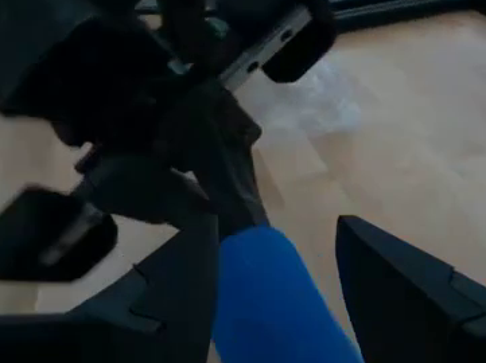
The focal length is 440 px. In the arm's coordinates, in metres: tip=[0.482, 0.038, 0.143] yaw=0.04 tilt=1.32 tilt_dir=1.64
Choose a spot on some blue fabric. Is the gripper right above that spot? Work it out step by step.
Blue fabric: pixel (290, 355)
Going straight down, the gripper lands at: (284, 334)
Gap right in the image ≈ 0.001 m
Gap up in the image ≈ -0.005 m
Image right, in the arm's axes = (cos(yaw), sin(yaw)) = (cos(0.04), sin(0.04)) = (0.999, 0.040)
Image up, in the arm's axes = (-sin(yaw), cos(yaw)) = (-0.040, 0.999)
Move = gap right × image right + gap up × image up = 0.001 × (0.999, 0.040) + (-0.005) × (-0.040, 0.999) = (0.001, -0.005) m
Target = tip + move = (0.482, 0.038) + (0.001, -0.005) = (0.483, 0.033) m
Length of the move = √(0.001² + (-0.005)²) = 0.005 m
Lined up (within 0.02 m)? 0.005 < 0.02, so yes
